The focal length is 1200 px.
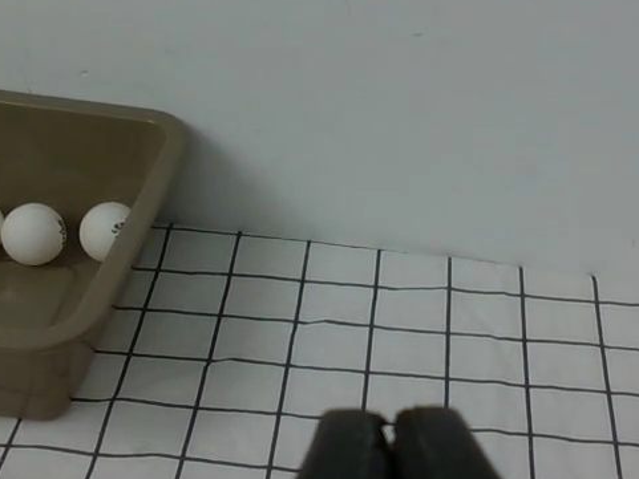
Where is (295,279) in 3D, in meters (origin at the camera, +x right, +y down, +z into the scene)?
(-0.016, 0.026, 0.788)

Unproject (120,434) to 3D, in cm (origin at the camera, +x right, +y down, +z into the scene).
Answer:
(-11.1, 10.8, 68.0)

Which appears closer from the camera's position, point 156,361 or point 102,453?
point 102,453

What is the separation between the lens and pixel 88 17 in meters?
0.745

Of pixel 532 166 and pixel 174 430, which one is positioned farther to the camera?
pixel 532 166

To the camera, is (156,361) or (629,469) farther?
(156,361)

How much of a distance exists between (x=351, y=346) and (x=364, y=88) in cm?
16.0

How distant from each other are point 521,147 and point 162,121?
0.747ft

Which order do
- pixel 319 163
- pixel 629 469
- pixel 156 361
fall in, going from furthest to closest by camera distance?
pixel 319 163 → pixel 156 361 → pixel 629 469

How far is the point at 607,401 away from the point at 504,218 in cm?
14.1

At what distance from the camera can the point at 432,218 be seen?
79.3cm

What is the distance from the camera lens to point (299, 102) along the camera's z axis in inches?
29.74

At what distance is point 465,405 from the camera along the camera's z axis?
70.2 centimetres

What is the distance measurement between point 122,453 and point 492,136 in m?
0.291

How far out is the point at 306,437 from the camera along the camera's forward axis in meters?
0.681

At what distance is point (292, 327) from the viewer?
752mm

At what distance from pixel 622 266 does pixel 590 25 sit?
0.180 metres

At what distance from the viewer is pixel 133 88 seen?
772mm

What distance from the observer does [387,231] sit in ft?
2.646

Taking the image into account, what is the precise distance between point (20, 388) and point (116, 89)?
0.216m

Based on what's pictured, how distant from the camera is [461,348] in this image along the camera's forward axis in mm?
739

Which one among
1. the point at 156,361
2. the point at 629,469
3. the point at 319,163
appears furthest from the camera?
the point at 319,163

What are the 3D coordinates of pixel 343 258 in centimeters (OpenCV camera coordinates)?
(1.6, 1.2, 80.7)
